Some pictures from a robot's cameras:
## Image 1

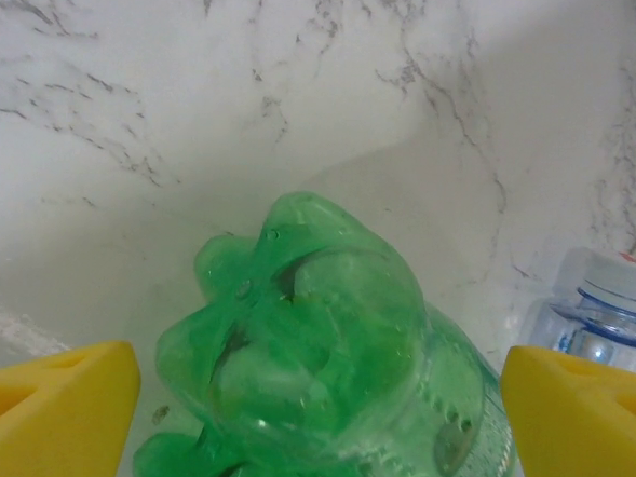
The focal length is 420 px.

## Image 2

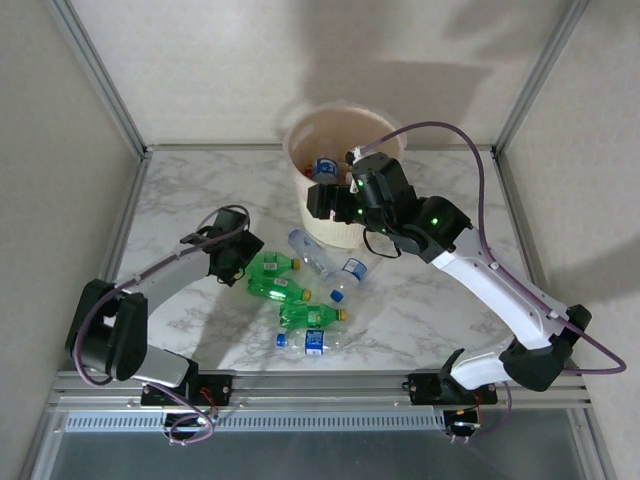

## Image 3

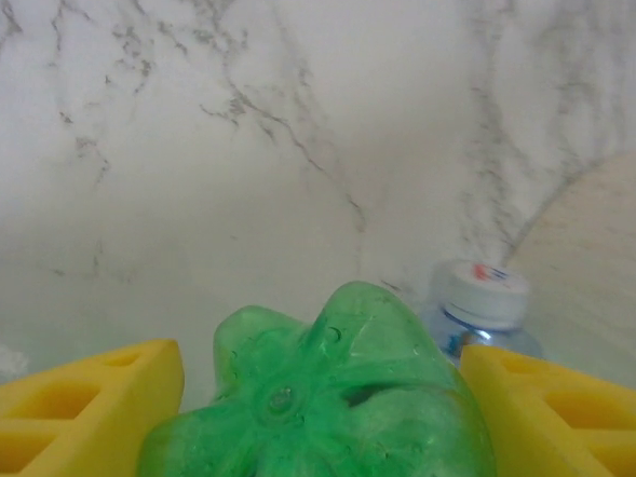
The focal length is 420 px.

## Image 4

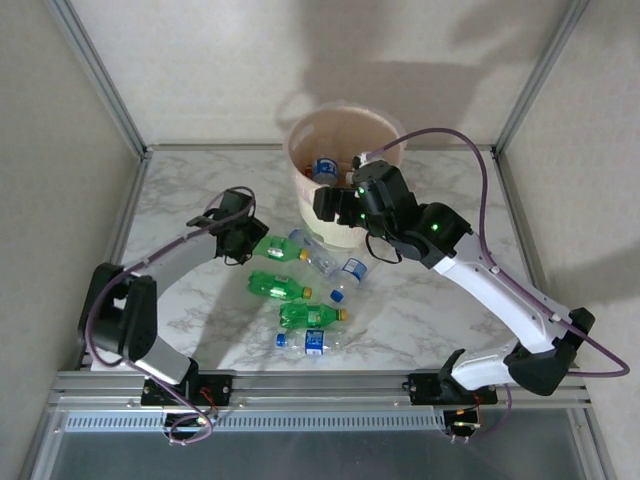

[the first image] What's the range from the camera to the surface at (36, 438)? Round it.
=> 6 cm.
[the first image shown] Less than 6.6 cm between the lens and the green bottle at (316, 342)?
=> No.
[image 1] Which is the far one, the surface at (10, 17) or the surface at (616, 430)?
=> The surface at (10, 17).
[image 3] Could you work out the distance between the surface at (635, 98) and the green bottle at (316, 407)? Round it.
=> 26 cm.
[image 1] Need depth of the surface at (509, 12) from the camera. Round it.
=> 14 cm.
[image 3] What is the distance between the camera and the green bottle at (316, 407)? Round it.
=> 7 cm.
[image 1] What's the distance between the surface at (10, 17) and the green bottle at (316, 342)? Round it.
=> 10 cm.
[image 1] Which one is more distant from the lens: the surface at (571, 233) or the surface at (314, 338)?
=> The surface at (571, 233).
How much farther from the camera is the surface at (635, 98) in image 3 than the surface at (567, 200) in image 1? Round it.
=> 5 cm.
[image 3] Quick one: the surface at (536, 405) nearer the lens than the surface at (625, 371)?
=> Yes.
